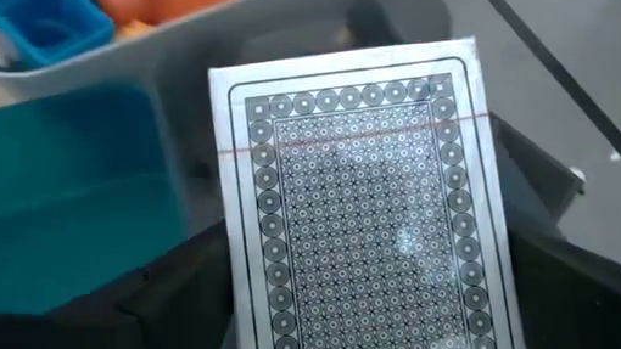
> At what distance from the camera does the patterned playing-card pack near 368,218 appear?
The camera is 9.2 cm from the patterned playing-card pack near 368,218.
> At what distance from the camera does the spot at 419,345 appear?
The camera is 8.9 cm from the spot at 419,345.
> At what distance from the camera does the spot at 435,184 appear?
The camera is 9.3 cm from the spot at 435,184.
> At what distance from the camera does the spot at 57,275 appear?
The camera is 18.4 cm from the spot at 57,275.
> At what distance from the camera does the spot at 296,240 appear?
The camera is 9.0 cm from the spot at 296,240.
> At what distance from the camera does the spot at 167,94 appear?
The camera is 16.2 cm from the spot at 167,94.
